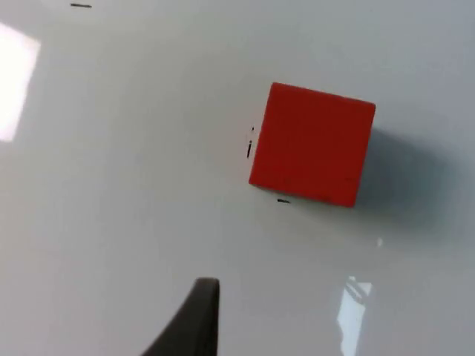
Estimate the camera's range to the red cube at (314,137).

around 0.204 metres

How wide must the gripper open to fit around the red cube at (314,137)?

around 0.047 metres

